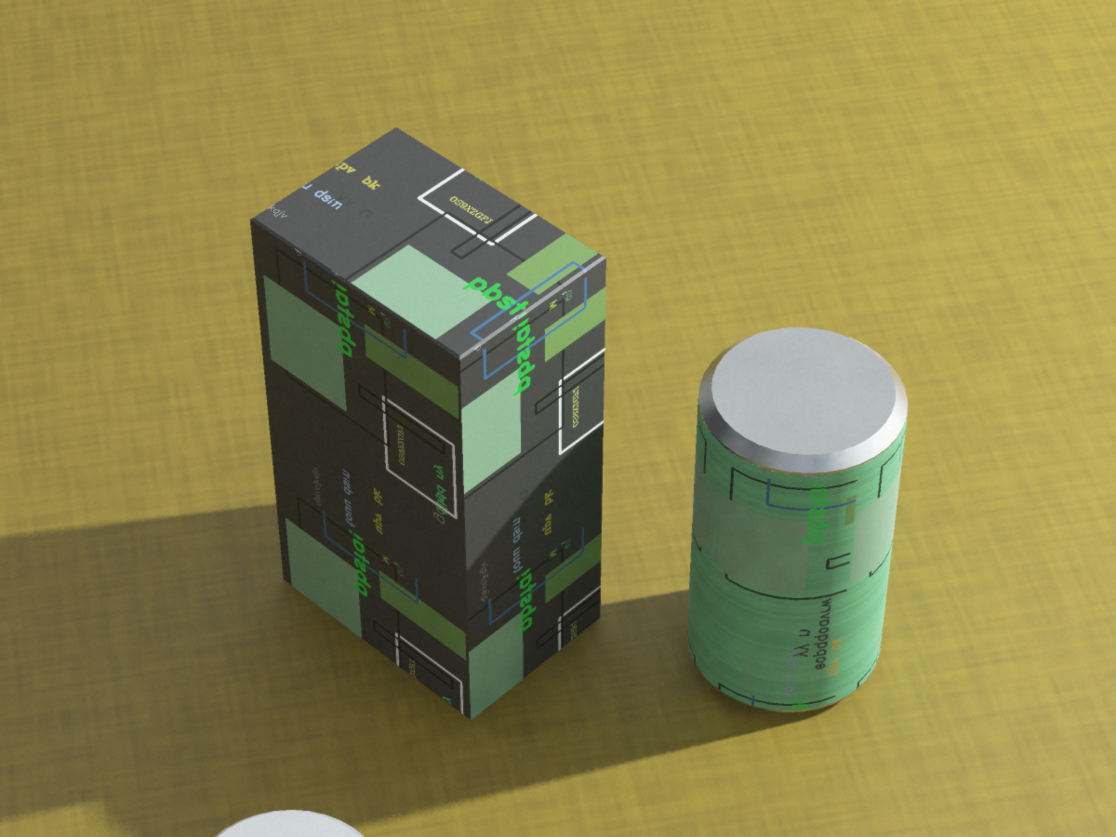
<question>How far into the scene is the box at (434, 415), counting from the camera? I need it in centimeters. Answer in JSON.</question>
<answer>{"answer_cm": 91.1}</answer>
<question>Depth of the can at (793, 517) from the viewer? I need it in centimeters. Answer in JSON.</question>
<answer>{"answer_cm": 93.2}</answer>
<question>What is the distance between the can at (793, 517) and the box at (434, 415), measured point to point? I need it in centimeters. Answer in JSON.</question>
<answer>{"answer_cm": 11.8}</answer>
